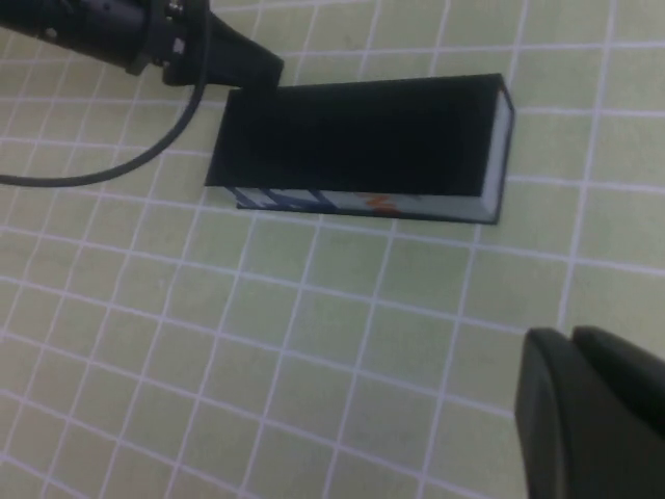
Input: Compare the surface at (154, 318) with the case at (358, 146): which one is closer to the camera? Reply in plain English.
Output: It's the case at (358, 146).
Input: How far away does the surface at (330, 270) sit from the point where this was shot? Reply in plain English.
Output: The surface at (330, 270) sits about 360 mm away.
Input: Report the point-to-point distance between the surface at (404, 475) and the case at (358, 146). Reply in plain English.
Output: They're about 170 mm apart.
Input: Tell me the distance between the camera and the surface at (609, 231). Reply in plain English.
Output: Close to 300 mm.
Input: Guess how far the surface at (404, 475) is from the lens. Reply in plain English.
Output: It's roughly 309 mm from the lens.
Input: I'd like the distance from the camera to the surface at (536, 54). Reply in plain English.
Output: About 343 mm from the camera.
